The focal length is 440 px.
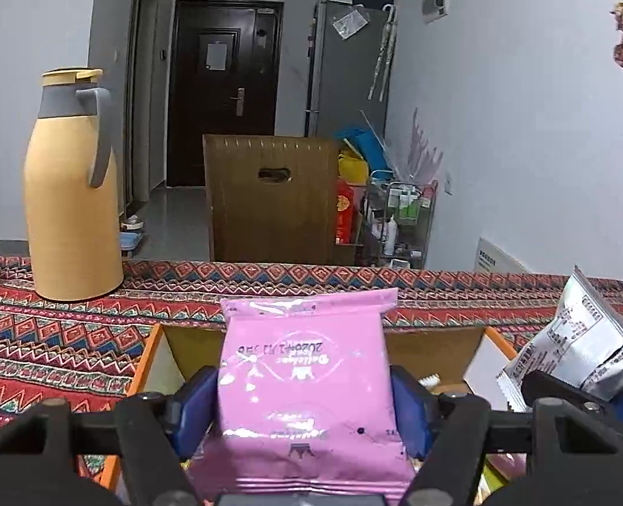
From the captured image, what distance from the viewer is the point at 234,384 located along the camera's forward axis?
0.138m

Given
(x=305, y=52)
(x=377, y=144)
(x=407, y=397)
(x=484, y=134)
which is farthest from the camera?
(x=305, y=52)

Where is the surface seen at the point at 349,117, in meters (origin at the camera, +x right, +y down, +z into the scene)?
(0.267, -0.959, 2.979)

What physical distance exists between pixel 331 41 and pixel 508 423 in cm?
309.3

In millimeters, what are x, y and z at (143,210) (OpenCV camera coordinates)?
(-1502, -393, 3707)

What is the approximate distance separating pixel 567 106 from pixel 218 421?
1337 millimetres

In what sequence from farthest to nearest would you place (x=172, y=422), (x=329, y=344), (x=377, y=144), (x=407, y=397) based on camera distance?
(x=377, y=144) > (x=329, y=344) > (x=407, y=397) > (x=172, y=422)

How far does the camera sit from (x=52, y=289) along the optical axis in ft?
1.707

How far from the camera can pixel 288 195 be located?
1.216 m

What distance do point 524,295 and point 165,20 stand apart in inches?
176.40

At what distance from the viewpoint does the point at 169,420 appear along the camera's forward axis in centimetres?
9.9

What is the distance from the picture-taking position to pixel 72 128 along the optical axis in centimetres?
47.7

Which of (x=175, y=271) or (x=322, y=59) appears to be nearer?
(x=175, y=271)

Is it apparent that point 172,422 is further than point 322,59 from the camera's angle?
No

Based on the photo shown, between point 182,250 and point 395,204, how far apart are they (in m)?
1.503

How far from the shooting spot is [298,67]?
14.625ft

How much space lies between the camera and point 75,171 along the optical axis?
48.4 cm

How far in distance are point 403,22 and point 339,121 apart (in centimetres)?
84.4

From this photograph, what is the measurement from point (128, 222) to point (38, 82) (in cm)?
120.6

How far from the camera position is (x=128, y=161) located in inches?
133.57

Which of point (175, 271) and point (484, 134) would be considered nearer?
point (175, 271)

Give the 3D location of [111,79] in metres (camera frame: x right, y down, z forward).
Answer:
(-1.422, -1.256, 2.720)

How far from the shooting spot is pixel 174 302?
559 mm
